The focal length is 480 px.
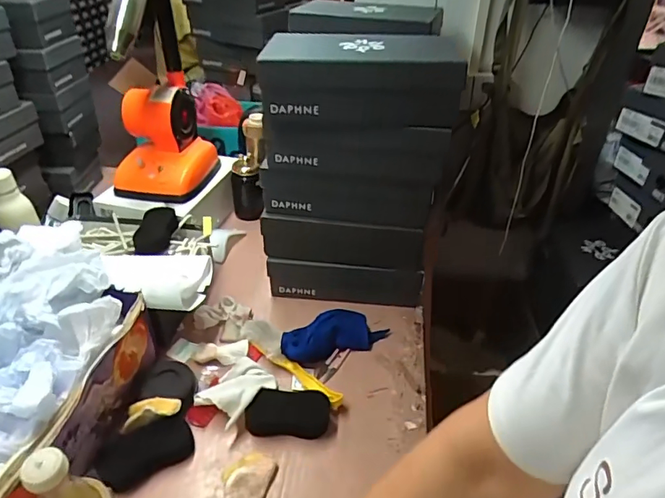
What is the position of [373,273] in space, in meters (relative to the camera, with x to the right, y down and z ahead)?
(0.078, 0.045, 0.907)

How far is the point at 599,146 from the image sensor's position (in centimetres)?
122.2

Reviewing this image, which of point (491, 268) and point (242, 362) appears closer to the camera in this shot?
point (242, 362)

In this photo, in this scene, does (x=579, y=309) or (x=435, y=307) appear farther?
(x=435, y=307)

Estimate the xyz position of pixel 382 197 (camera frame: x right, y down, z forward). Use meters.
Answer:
(0.085, -0.087, 0.812)

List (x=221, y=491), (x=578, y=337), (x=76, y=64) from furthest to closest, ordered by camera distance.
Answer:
(x=76, y=64) → (x=221, y=491) → (x=578, y=337)

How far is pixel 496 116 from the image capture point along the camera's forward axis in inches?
47.66

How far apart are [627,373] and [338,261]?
67.0cm

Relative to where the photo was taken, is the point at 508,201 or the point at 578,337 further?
the point at 508,201

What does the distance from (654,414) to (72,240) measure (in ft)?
2.565

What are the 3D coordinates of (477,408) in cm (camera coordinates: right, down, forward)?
(11.5, 12.6, 38.0)

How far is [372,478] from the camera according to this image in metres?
0.660

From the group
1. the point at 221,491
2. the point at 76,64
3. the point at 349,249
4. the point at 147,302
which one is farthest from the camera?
the point at 76,64

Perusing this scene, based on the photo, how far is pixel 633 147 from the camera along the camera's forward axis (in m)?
1.013

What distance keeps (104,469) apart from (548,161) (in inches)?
44.97

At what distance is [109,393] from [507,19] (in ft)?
3.894

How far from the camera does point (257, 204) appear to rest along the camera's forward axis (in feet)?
3.798

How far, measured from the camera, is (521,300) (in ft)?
4.808

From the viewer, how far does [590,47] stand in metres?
1.170

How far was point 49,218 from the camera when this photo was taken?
1.070 meters

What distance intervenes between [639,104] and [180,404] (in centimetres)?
103.1

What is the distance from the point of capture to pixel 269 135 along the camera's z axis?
76.8cm

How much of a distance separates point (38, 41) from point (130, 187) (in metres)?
0.348
